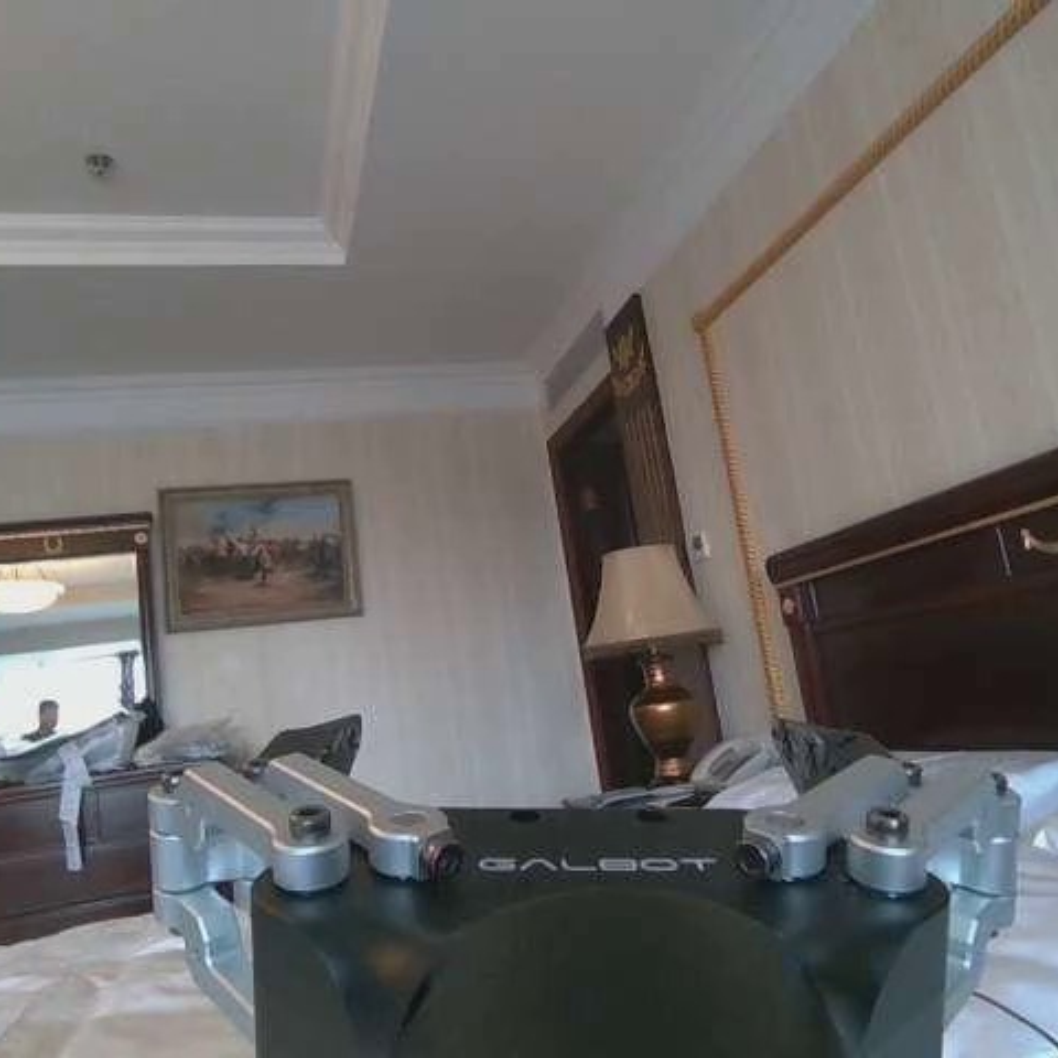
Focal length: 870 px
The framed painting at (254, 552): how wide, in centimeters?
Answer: About 79.7 centimeters across.
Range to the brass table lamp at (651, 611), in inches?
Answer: Close to 102.9 inches.
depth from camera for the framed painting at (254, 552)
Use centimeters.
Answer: Close to 372.0 centimeters.
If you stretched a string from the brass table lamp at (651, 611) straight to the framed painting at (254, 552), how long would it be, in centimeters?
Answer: approx 190.7 centimeters
